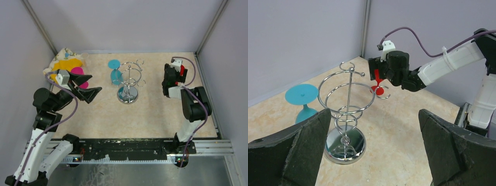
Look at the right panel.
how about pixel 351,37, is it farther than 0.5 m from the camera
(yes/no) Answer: Yes.
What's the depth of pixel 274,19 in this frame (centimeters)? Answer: Looks like 55 cm.
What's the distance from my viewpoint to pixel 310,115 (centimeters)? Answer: Maybe 40 cm.
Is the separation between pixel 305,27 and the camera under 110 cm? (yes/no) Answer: Yes.
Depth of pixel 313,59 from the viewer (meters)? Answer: About 0.78 m.
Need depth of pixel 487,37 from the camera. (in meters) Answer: 0.35 m or so.
